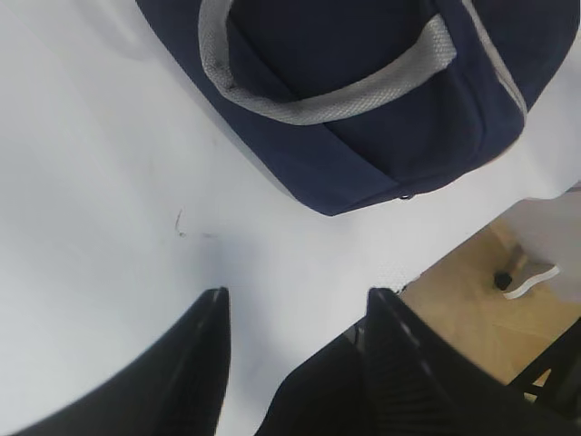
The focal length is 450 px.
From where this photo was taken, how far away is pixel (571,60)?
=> 54.6cm.
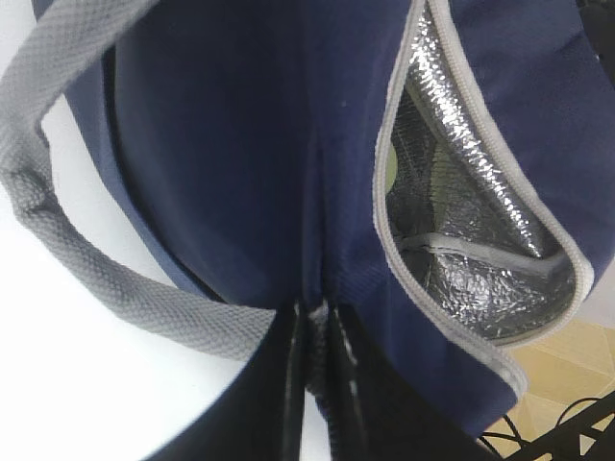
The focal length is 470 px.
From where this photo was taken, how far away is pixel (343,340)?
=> 9.5cm.
